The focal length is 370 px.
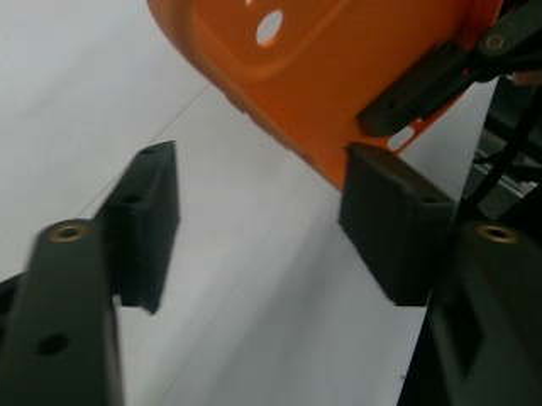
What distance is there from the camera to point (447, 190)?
0.962 feet

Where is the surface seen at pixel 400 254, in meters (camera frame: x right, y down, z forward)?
(0.030, 0.012, 0.087)

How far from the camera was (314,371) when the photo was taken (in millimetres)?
199

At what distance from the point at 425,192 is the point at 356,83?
0.05 m

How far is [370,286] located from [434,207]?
0.16 m

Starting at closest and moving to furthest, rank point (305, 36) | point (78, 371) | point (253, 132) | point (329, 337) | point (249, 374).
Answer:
point (78, 371) → point (305, 36) → point (249, 374) → point (329, 337) → point (253, 132)

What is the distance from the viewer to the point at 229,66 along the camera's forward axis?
0.08 metres

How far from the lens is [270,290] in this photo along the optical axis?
210 mm

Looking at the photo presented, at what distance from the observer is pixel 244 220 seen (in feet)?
0.73

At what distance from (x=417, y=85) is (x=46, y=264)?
0.413 ft

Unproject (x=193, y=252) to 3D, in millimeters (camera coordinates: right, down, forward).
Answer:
(-44, 28, 204)

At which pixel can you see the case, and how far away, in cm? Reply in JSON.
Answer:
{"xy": [336, 68], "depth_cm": 11.3}

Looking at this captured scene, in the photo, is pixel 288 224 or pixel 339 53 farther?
pixel 288 224

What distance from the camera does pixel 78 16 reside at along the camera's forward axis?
0.810ft

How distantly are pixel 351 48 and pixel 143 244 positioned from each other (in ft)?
0.27

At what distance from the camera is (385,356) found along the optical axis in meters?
0.22

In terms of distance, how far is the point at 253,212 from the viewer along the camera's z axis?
8.98 inches

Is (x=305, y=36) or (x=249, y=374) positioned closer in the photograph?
(x=305, y=36)
